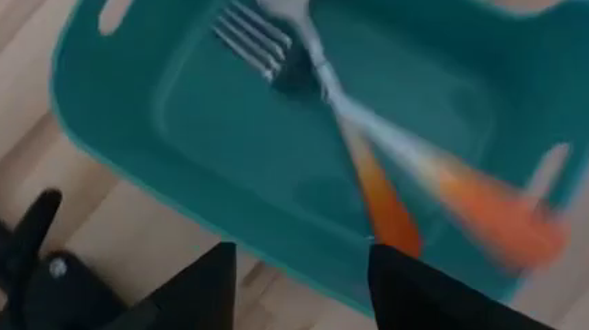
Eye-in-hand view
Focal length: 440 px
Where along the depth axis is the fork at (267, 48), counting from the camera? 25 centimetres
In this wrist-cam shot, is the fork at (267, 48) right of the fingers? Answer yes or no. No
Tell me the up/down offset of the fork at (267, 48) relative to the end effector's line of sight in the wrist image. 5 centimetres up
